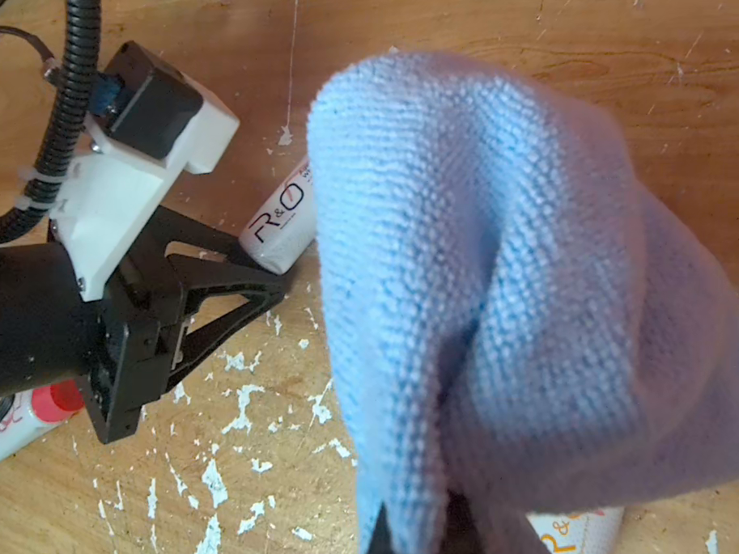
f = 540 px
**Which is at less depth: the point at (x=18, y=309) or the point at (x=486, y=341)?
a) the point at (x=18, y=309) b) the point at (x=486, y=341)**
b) the point at (x=486, y=341)

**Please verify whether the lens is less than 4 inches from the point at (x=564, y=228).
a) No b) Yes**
b) Yes

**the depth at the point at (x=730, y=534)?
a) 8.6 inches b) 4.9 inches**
a) 8.6 inches

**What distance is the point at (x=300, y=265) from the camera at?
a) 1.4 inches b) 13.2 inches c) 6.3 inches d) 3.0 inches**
b) 13.2 inches

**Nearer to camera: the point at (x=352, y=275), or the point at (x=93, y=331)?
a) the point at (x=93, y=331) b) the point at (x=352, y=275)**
b) the point at (x=352, y=275)

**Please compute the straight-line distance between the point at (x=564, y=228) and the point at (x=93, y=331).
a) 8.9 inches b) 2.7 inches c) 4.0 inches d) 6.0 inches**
a) 8.9 inches

